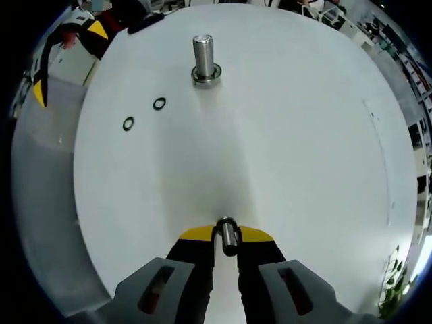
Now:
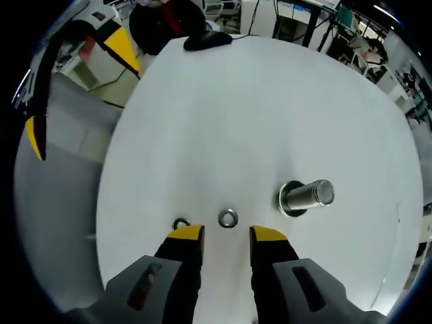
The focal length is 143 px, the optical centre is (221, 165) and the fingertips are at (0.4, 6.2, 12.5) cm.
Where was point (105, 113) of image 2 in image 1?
[77, 91]
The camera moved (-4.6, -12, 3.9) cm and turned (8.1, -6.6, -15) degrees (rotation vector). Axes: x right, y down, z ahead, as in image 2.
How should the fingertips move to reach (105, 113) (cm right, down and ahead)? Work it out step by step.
Same point in image 1: (77, 91)
Lens distortion: too large to triangulate
Estimated depth: about 16.9 cm
Right of the camera: about -19.3 cm
Down from the camera: about -8.6 cm
Offset = (right, down, depth) - fingertips = (-19.3, -8.6, 16.9) - (0.4, 6.2, 12.5) = (-19.7, -14.8, 4.4) cm
Between the fingers? no
